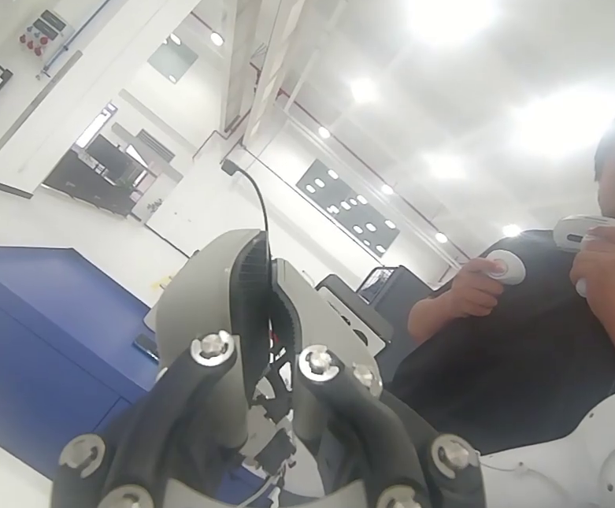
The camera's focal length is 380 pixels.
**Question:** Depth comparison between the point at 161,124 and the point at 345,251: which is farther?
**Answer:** point at 345,251

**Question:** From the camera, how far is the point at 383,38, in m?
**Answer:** 5.59

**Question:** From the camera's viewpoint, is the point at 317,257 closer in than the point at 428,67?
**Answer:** no

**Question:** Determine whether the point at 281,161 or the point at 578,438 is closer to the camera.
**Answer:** point at 578,438

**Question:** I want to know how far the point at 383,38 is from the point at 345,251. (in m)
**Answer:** 3.76

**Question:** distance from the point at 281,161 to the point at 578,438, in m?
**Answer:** 7.75

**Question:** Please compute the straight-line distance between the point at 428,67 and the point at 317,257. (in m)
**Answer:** 3.76

